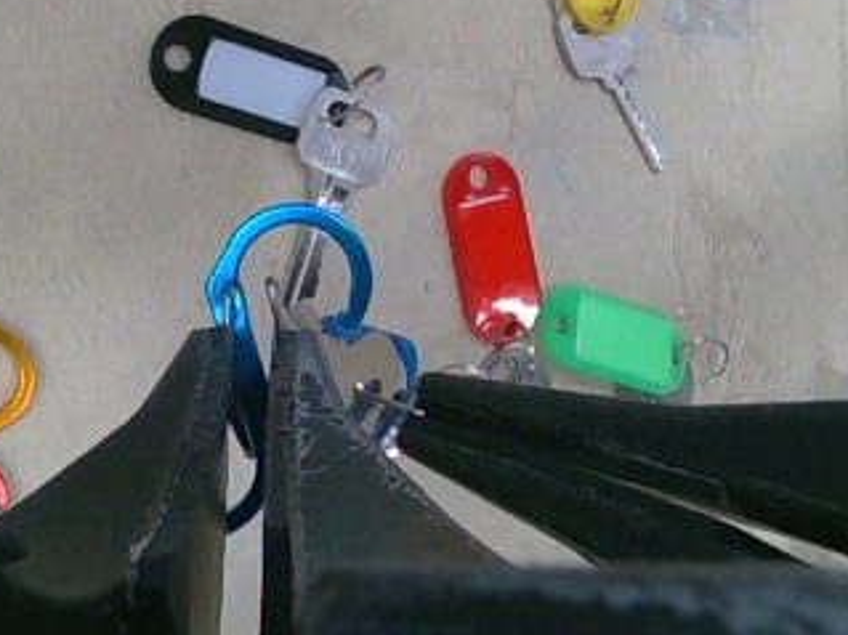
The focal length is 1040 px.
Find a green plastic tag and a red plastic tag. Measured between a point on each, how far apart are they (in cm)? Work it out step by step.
Green plastic tag: pixel (612, 338), depth ≈ 27.2 cm
Red plastic tag: pixel (487, 235), depth ≈ 26.1 cm
Gap across the image ≈ 4.5 cm
Depth gap = 27.2 - 26.1 = 1.1 cm
Total distance = sqrt(gap across the image^2 + depth gap^2) = sqrt(4.5^2 + 1.1^2) = 4.6 cm
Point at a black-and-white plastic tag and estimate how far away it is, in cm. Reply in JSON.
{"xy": [240, 78], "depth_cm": 23.7}
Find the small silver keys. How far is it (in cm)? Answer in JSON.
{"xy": [346, 139], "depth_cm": 24.6}
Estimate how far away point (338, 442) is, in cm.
9.9
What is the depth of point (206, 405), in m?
0.110
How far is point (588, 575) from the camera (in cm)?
3.3
